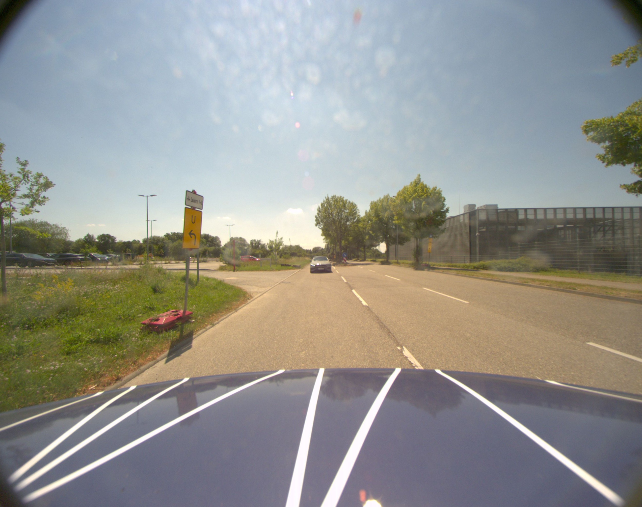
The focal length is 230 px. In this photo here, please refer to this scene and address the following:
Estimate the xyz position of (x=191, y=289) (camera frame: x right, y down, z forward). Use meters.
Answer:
(-5.20, 1.33, 8.99)

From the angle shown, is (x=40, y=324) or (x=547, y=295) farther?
(x=547, y=295)

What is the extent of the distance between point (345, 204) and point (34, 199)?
33120 millimetres

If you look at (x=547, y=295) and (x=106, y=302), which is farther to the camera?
(x=547, y=295)

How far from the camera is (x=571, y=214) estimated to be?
2959cm

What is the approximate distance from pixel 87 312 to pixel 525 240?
40.7 metres

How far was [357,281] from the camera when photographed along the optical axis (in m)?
13.3

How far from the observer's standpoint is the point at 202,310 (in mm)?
6327

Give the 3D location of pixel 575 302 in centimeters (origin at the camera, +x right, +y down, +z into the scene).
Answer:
(745, 137, 664)

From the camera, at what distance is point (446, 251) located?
37.7 m

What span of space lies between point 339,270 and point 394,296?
13.6 metres

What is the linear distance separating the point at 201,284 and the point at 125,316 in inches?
183

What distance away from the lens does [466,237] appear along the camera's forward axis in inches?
1281

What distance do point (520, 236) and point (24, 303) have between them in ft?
135

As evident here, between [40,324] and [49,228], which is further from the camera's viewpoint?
[49,228]

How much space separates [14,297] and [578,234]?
157ft

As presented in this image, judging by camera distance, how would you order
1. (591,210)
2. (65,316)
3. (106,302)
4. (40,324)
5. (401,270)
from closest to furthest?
(40,324) < (65,316) < (106,302) < (401,270) < (591,210)

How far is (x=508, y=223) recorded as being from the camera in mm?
29715

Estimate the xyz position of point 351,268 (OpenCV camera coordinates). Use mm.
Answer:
(3250, 1369, 25393)

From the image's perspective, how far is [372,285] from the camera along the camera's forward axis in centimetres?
1165

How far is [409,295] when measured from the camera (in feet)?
28.4

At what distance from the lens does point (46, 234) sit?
4644cm

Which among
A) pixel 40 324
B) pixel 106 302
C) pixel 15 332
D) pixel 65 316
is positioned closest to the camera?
pixel 15 332
